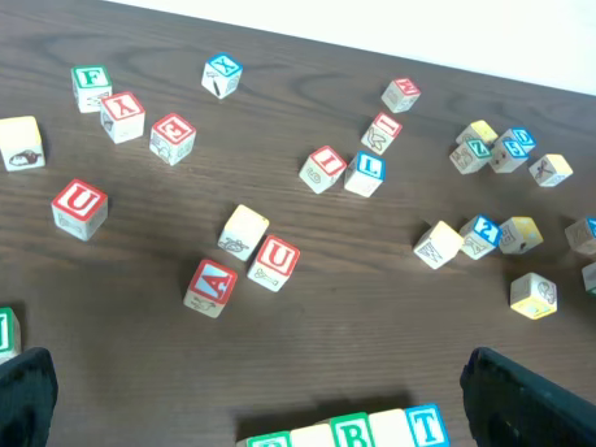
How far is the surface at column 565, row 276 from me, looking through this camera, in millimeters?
512 millimetres

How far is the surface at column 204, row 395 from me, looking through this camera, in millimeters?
298 millimetres

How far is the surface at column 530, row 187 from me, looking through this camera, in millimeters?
580 millimetres

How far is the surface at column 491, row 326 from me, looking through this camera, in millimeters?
430 millimetres

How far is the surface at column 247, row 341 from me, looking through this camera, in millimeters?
331 millimetres

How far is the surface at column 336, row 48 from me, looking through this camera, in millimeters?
594 millimetres

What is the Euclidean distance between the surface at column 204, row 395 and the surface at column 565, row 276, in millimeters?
434 millimetres

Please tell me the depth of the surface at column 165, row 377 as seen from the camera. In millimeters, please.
294 millimetres

